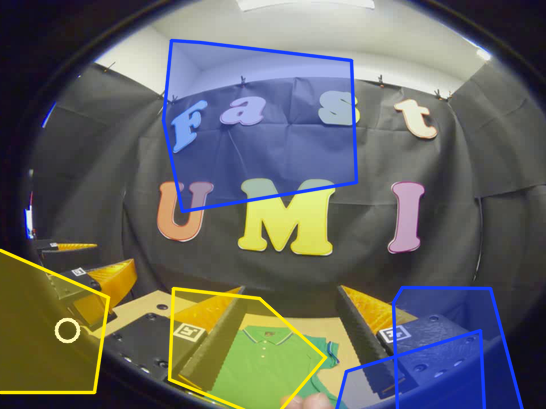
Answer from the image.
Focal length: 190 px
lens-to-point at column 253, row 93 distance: 82 centimeters.
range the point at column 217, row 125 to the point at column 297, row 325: 108 centimeters.
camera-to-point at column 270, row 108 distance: 78 centimeters.
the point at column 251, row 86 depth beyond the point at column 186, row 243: 15 centimeters.
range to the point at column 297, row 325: 57 centimeters.
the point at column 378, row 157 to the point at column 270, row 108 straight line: 57 centimeters.
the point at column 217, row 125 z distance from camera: 79 centimeters.
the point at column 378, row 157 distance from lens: 64 centimeters.
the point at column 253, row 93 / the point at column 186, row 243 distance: 91 centimeters.
